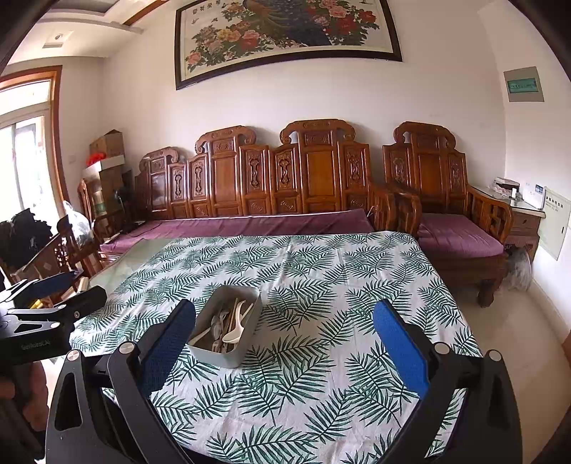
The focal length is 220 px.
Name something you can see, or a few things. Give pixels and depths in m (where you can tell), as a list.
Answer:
- white spoon (232,337)
- wooden armchair (446,221): 1.104 m

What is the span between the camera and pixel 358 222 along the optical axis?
1.24 meters

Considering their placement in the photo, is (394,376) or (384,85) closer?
(394,376)

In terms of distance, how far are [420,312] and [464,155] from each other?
1473 mm

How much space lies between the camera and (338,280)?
609 millimetres

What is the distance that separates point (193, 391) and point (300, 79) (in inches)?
68.42

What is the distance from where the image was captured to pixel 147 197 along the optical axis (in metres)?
1.78

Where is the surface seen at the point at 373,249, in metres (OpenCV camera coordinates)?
(0.320, 0.030, 0.744)

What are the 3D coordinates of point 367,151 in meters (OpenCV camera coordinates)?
(0.563, -0.605, 1.327)

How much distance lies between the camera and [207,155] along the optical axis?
156.6 centimetres

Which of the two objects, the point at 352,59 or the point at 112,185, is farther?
the point at 112,185

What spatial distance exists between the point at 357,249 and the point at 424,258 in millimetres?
246

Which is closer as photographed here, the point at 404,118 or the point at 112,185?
the point at 404,118

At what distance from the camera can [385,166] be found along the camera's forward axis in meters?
1.33

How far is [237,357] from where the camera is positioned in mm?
371

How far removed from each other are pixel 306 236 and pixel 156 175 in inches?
63.56

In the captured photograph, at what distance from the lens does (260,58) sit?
3.938 ft

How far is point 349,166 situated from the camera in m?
1.38
